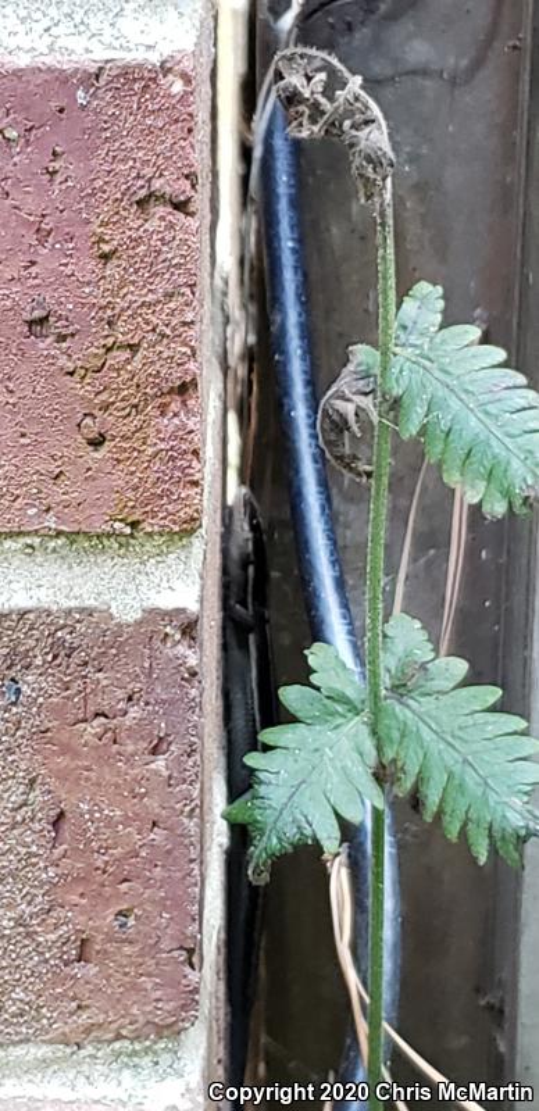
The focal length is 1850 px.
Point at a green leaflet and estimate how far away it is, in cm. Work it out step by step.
Position in the image: (309, 767)
Edge pixels: (261, 881), (347, 670)
Span in pixels = √((347 − 261)² + (881 − 670)²) = 228 px
True span ≈ 4.0 cm
Distance from the camera = focal length × true span ÷ span in pixels = 1850 × 4.0 ÷ 228 = 32.5 cm
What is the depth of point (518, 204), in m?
0.419
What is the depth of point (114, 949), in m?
0.315
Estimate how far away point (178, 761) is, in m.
0.312
